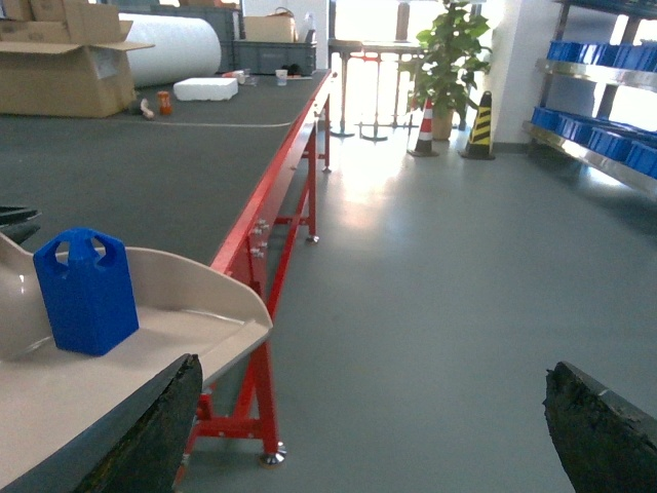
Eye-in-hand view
Can you tell how far the spot at (80, 343) is from the camera? Round it. Don't use digits.
Answer: Twelve inches
Please estimate how far the spot at (225, 233) lies from the spot at (69, 472). Round it. Don't use digits.
Answer: Twenty-eight inches
Is the spot at (223, 219) or is the spot at (69, 472) the farther one from the camera?
Answer: The spot at (223, 219)
I want to know how far the spot at (225, 233) is from the camera. Round it. Don't use digits.
Answer: Thirty inches
Distance of the spot at (287, 162) from the lens? Round it. Don't use digits.
Answer: Forty-seven inches
Where along the depth axis is the spot at (275, 177), counting from the camera? Round it. Don't use digits.
Answer: Forty inches
Determine the distance from the spot at (31, 442) to the spot at (80, 343). Round it. Don't use digits.
Answer: Three inches
Say the depth of the spot at (31, 442). Round it. Don't use digits.
Answer: Nine inches
